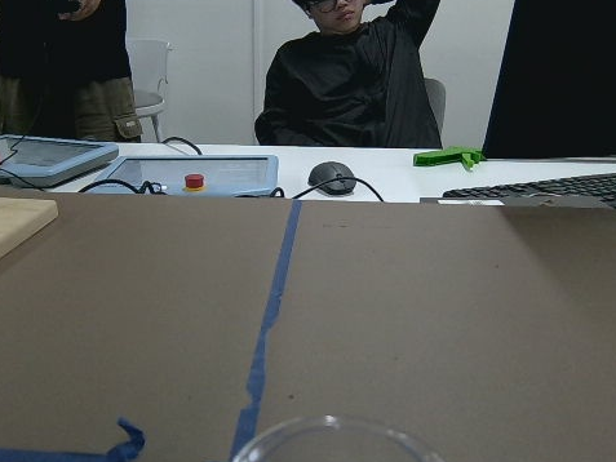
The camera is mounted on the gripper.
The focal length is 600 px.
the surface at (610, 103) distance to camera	69.3 centimeters
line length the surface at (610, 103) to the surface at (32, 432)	67.3 centimeters
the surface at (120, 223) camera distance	56.7 centimeters
